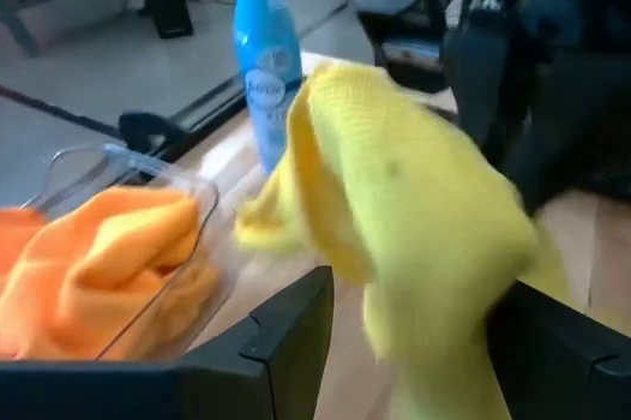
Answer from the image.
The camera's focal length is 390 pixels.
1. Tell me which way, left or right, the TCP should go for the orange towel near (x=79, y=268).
left
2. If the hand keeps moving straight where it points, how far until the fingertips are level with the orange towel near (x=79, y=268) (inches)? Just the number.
4.8
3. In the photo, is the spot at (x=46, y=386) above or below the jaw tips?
below
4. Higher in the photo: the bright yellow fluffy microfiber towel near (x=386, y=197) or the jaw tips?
the bright yellow fluffy microfiber towel near (x=386, y=197)
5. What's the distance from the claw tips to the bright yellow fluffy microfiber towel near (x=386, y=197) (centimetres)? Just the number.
3.6
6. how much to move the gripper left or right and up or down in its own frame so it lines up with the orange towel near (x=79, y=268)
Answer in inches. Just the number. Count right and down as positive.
[-7.8, 2.2]
